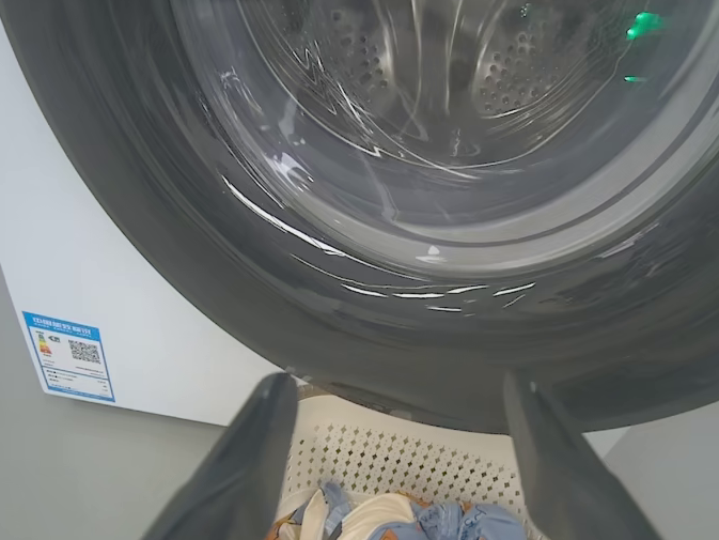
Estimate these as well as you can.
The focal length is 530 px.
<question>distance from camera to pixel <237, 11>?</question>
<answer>The camera depth at pixel <237, 11> is 328 mm.</answer>
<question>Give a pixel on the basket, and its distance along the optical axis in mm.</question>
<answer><416, 447>, 506 mm</answer>
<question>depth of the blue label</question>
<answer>The distance between the lens and the blue label is 506 mm.</answer>
